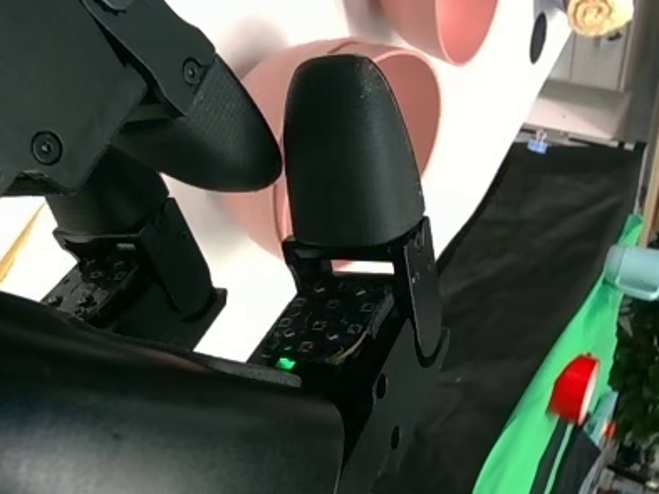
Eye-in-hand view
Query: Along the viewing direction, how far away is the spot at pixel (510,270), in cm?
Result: Looks like 98.5 centimeters.
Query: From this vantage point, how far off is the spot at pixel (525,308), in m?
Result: I'd estimate 0.945 meters.
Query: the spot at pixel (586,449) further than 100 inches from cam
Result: No.
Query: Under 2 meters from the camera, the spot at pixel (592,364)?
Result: Yes.
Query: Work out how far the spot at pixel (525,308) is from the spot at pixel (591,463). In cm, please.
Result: My estimate is 63.8 centimeters.
